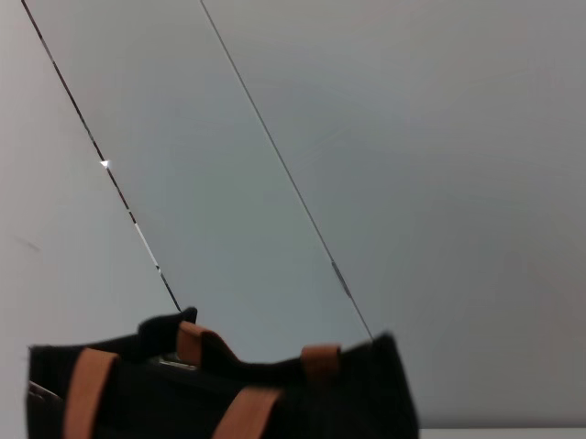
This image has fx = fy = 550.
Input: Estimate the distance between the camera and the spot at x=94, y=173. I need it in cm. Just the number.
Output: 87.7
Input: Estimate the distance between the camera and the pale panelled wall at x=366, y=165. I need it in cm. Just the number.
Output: 55.6
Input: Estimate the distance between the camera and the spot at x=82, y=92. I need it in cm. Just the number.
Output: 86.0
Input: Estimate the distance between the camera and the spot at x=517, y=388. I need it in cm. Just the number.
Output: 52.5
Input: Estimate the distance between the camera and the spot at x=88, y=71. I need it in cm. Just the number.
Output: 83.0
